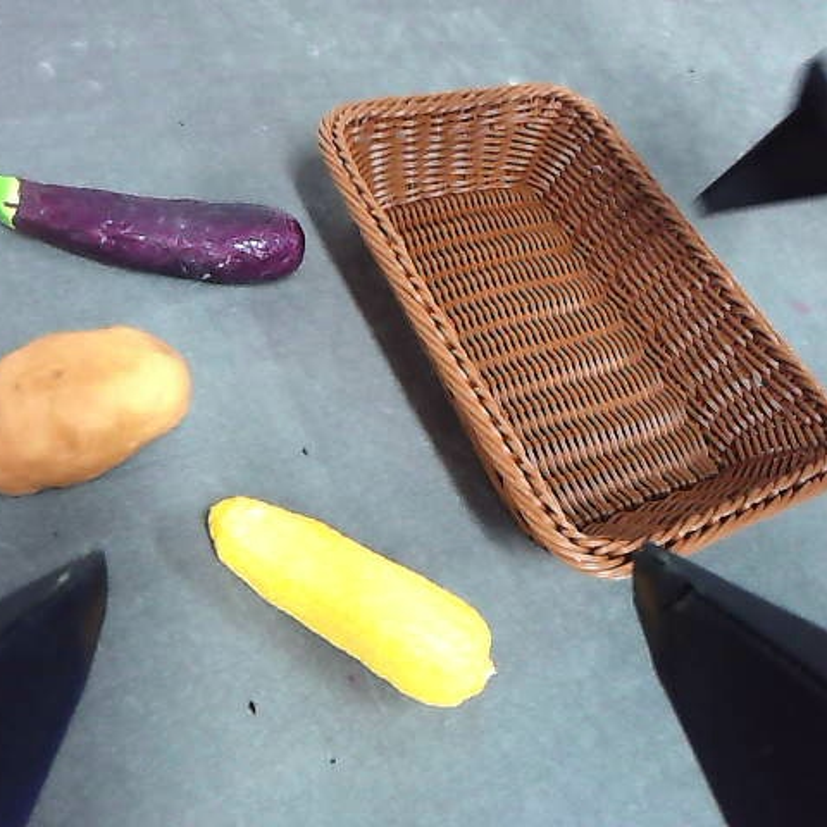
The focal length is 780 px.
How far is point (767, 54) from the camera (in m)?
0.748
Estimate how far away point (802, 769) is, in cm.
8.8
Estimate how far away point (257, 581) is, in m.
0.324
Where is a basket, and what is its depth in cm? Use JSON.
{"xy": [629, 397], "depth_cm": 44.7}
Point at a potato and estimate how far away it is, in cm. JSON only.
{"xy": [74, 400], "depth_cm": 31.3}
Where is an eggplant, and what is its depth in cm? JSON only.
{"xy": [171, 236], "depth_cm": 40.5}
